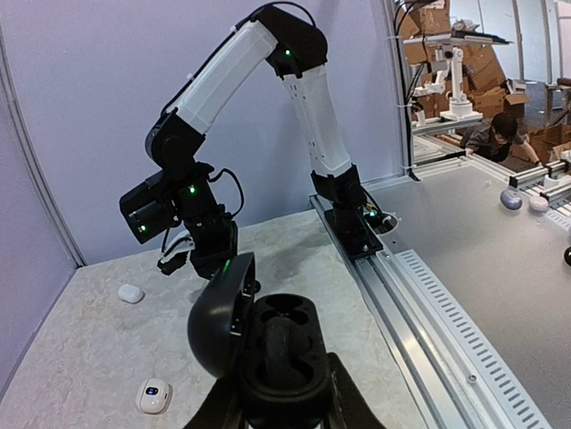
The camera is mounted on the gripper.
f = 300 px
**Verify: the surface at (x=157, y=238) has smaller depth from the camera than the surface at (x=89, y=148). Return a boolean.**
False

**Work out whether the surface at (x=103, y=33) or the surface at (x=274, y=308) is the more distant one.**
The surface at (x=103, y=33).

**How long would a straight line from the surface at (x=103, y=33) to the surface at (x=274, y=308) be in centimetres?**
79 cm.

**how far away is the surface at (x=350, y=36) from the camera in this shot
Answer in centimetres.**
65 cm.

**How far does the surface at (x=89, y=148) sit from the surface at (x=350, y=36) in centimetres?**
73 cm.

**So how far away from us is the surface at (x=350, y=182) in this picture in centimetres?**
54 cm.

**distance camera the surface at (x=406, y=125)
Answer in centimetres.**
75 cm.

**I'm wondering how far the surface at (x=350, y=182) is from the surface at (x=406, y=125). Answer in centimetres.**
35 cm.

